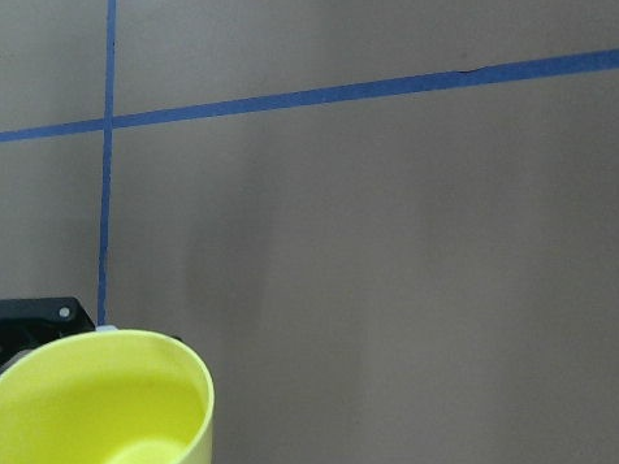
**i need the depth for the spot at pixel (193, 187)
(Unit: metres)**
Roughly 0.460 metres from the viewpoint.

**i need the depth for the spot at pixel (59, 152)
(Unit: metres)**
Roughly 0.543 metres from the viewpoint.

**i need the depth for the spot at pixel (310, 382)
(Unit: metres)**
Roughly 0.401 metres from the viewpoint.

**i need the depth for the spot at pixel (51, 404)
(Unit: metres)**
Roughly 0.252 metres from the viewpoint.

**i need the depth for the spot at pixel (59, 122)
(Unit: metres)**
Roughly 0.545 metres from the viewpoint.

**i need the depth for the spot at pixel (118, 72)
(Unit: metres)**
Roughly 0.505 metres from the viewpoint.

